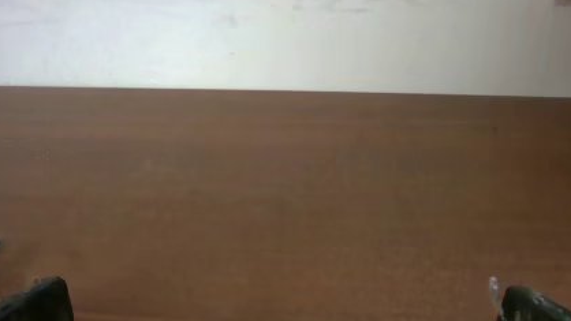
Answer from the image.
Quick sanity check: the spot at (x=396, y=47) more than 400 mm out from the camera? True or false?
true
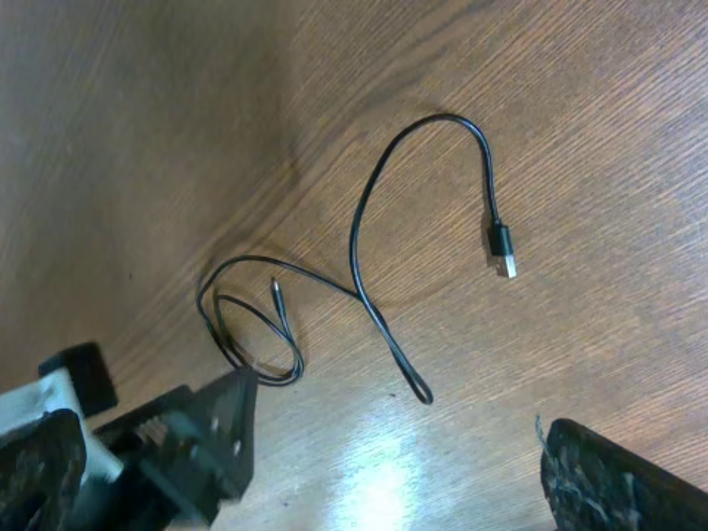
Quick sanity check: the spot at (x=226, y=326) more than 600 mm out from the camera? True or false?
false
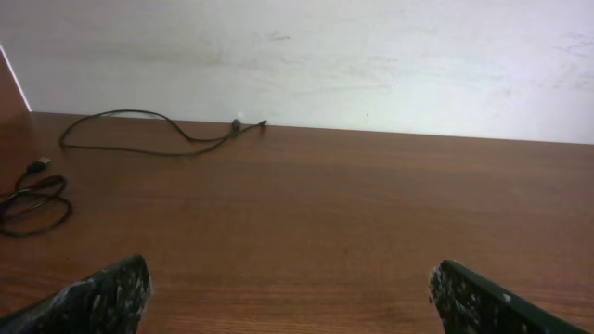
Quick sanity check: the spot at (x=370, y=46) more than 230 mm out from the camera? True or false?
true
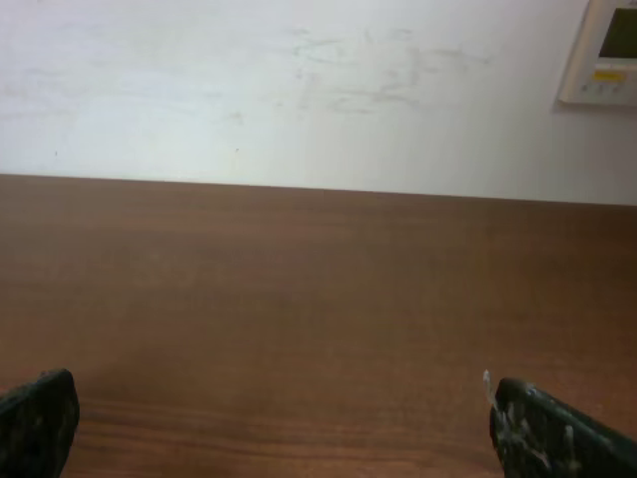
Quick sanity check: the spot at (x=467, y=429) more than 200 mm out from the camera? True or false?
true
